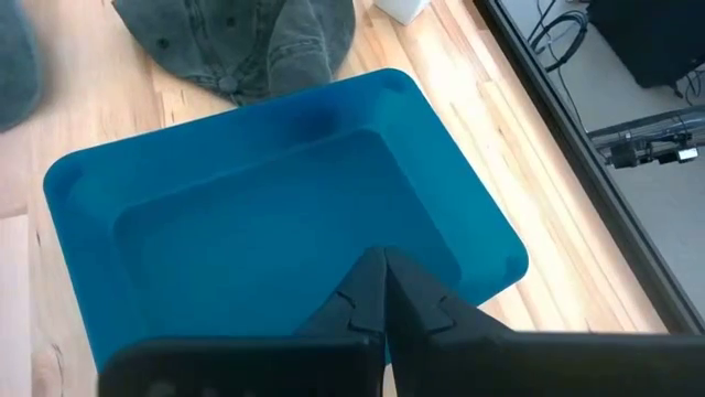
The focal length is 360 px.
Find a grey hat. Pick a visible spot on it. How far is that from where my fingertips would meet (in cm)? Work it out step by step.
Where the fingertips would meet: at (384, 261), depth ~ 10.9 cm
Grey hat: at (258, 49), depth ~ 32.6 cm
Ahead = object depth - fingertip depth = 32.6 - 10.9 = 21.7 cm
Right of the fingertips ~ -9.4 cm
Down from the fingertips ~ -15.7 cm
Total distance = sqrt(ahead**2 + right**2 + down**2) = sqrt(21.7**2 + (-9.4)**2 + (-15.7)**2) = 28.4 cm
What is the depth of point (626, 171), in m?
1.613
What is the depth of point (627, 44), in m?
1.923
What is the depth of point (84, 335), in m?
0.224
